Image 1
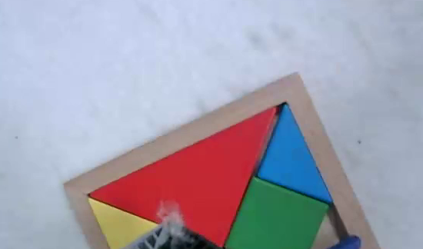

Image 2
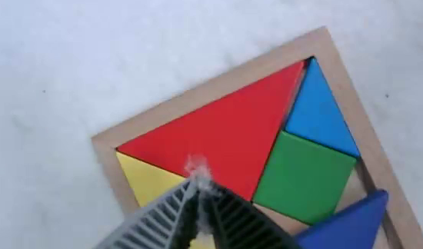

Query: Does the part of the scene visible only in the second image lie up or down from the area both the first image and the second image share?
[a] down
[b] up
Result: a
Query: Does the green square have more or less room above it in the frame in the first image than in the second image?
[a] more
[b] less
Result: a
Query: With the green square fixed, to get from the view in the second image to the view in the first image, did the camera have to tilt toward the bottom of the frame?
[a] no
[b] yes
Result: a
